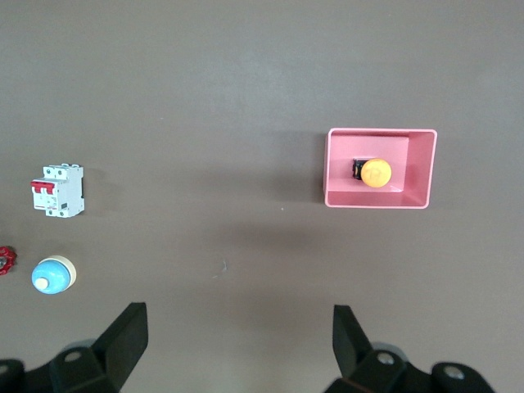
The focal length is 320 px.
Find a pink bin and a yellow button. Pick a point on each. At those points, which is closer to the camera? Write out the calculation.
Pink bin: pixel (408, 149), depth ≈ 48.9 cm
Yellow button: pixel (375, 173), depth ≈ 41.9 cm
Depths: 41.9 < 48.9
Closer: yellow button
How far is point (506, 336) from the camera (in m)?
0.553
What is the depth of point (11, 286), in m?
0.562
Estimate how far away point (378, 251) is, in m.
0.528
